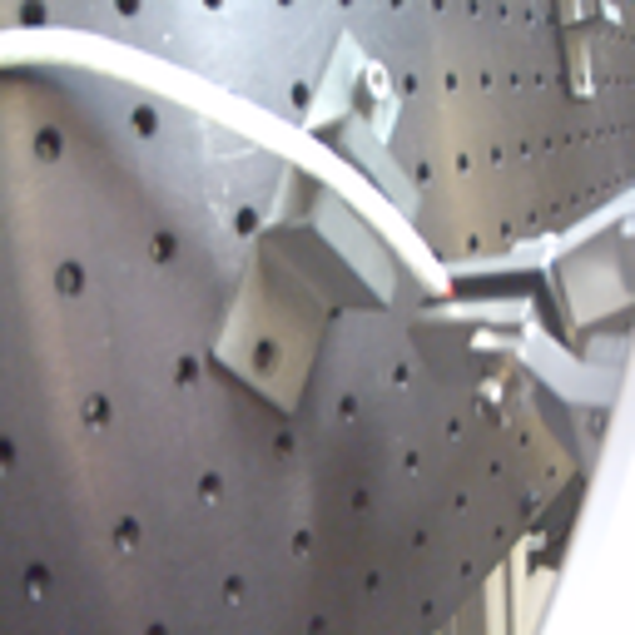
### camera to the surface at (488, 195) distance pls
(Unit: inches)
8.3

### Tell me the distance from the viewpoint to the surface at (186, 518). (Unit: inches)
5.3

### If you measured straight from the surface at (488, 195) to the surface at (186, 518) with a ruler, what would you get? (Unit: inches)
6.1

